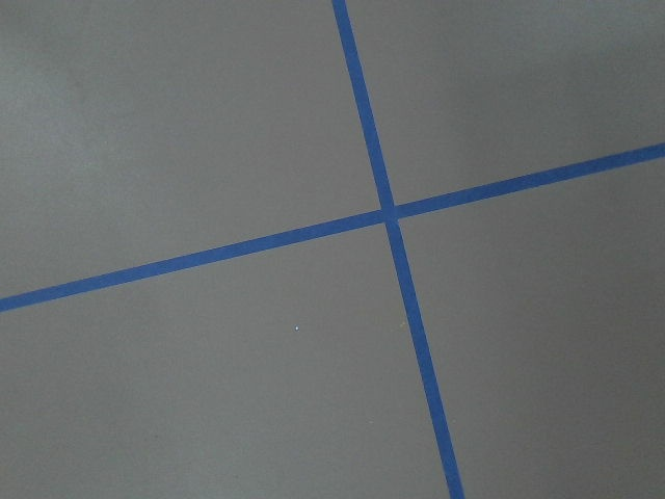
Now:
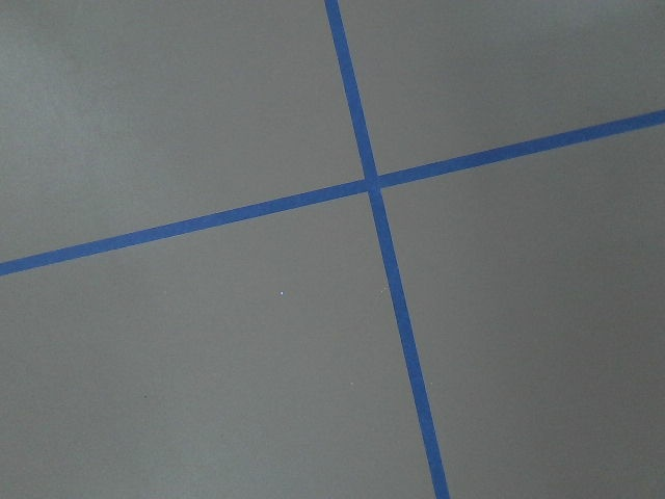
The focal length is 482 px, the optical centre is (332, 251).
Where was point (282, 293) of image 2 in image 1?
[296, 328]
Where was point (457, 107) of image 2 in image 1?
[476, 135]
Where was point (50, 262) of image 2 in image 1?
[56, 296]
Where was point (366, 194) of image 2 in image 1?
[383, 225]
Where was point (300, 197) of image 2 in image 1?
[315, 228]
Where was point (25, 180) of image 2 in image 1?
[30, 211]
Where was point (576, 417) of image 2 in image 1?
[601, 454]
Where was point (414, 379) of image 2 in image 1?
[434, 416]
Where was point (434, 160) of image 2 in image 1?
[453, 190]
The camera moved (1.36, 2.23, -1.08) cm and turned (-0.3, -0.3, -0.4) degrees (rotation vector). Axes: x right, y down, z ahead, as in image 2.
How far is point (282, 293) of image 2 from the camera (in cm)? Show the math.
Same point in image 1: (296, 328)
Lens distortion: small
Without the rotation = (296, 328) rotated by (0.3, 0.3, 0.4) degrees = (298, 325)
Shift in y = 325 - 293 = 32 px
Pixels from centre = 325 - 251 = 74 px
Depth = (focal length * move down - pixels from centre * move ahead) / shift = (482 * 2.23 - 74 * (-1.08)) / 32 = (1074.86 - (-79.92)) / 32 = 1154.78 / 32 = 36.1 cm
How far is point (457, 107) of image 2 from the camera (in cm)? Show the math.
Same point in image 1: (476, 135)
Lens distortion: small
Without the rotation = (476, 135) rotated by (0.3, 0.3, 0.4) degrees = (480, 133)
Shift in y = 133 - 107 = 26 px
Pixels from centre = 133 - 251 = -118 px
Depth = (focal length * move down - pixels from centre * move ahead) / shift = (482 * 2.23 - (-118) * (-1.08)) / 26 = (1074.86 - 127.44) / 26 = 947.42 / 26 = 36.4 cm
